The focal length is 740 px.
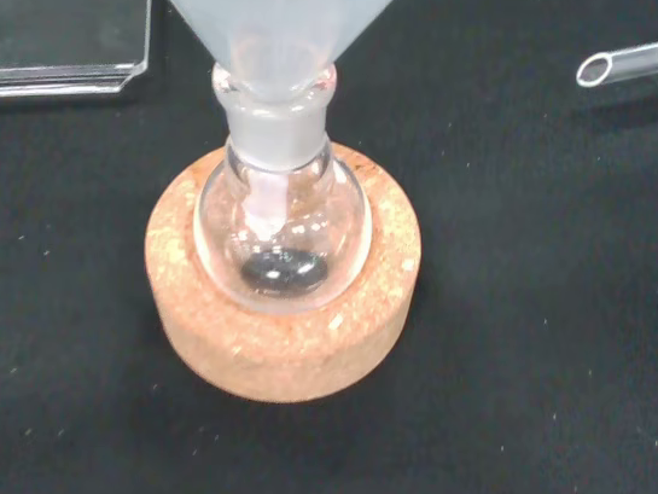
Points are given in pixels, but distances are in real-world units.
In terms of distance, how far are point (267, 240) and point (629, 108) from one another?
170 mm

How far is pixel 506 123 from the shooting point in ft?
0.917

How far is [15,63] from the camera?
286mm

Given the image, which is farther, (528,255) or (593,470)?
(528,255)

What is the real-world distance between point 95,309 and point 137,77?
0.104m

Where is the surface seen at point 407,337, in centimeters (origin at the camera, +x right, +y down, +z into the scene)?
(2.4, 2.8, 22.6)

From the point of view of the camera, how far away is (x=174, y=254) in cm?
20.3

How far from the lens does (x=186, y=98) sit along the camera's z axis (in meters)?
0.281

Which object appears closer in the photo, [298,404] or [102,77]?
[298,404]

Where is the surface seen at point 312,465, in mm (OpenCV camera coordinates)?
(-5, 60, 202)

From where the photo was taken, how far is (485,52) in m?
0.302

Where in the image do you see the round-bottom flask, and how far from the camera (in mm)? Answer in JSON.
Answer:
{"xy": [283, 226], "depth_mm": 188}

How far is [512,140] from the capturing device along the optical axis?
27.4 cm

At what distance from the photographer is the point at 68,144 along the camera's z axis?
0.870 ft

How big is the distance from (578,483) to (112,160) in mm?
182

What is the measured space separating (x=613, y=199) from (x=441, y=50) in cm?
9.4

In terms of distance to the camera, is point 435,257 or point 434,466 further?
point 435,257

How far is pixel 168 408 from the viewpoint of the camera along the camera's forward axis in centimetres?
21.0
